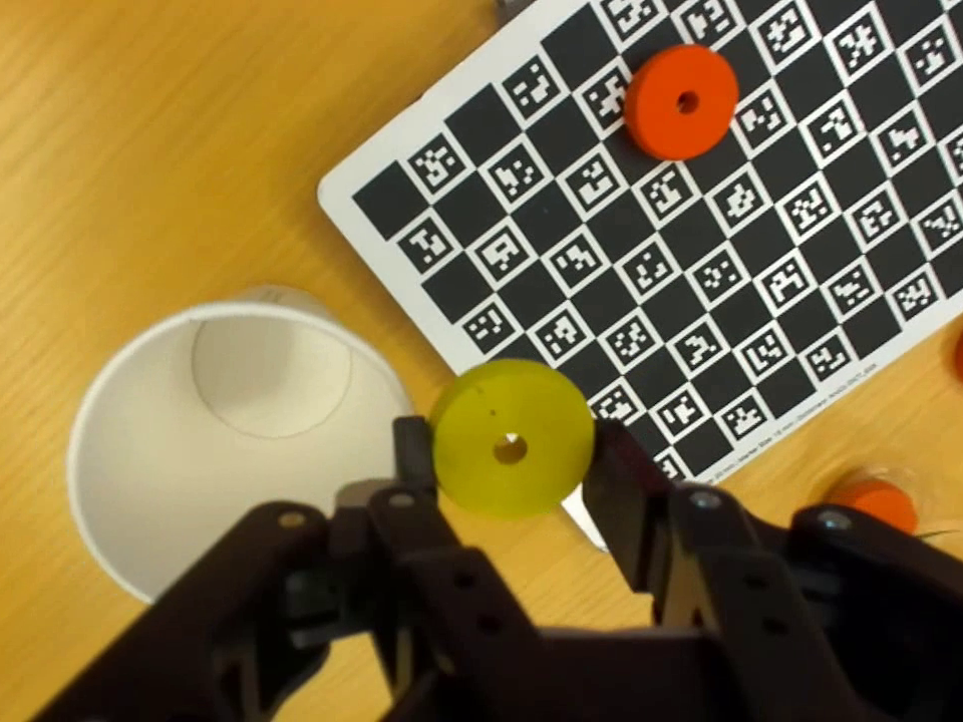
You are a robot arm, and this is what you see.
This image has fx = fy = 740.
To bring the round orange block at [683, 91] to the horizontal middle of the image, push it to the left.
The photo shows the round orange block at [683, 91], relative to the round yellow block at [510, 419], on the right.
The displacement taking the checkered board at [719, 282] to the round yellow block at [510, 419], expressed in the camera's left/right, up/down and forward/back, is 10.1 cm left, 4.3 cm down and 11.9 cm back.
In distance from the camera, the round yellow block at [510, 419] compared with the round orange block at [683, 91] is closer.
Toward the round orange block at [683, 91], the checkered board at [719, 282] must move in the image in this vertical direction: up.
